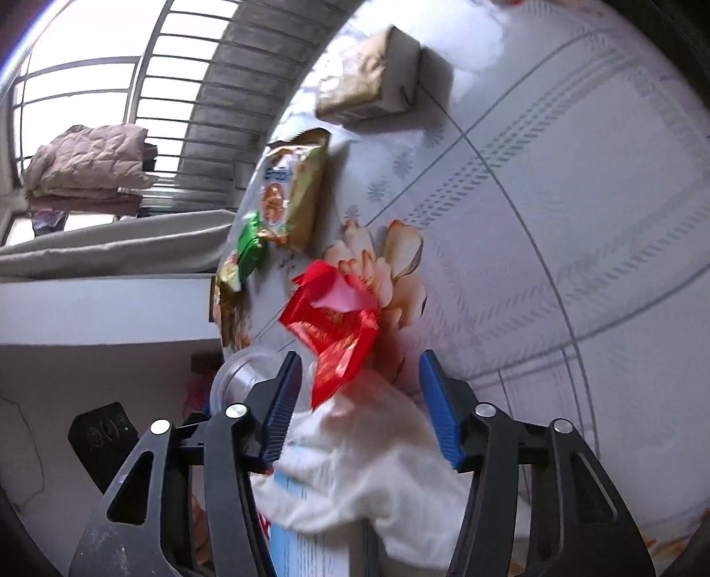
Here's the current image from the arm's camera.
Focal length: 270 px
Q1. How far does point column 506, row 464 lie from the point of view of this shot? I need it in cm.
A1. 5.2

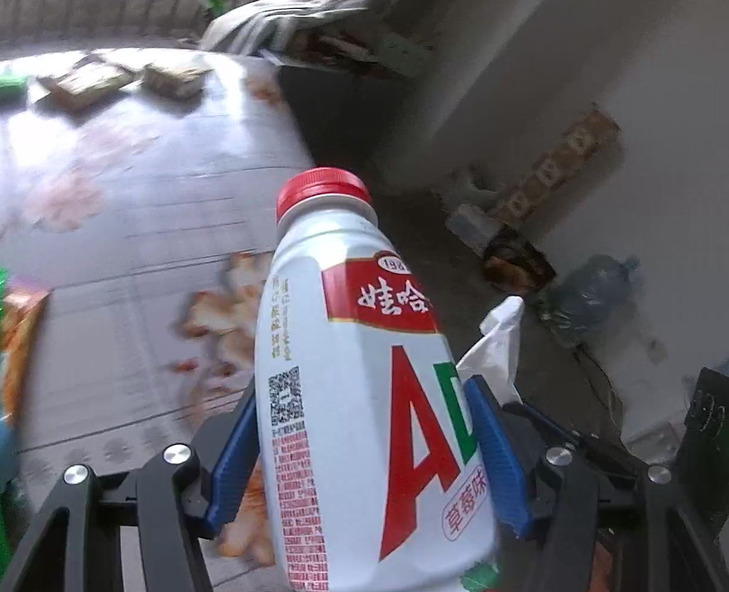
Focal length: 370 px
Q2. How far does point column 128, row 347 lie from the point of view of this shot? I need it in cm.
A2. 18.6

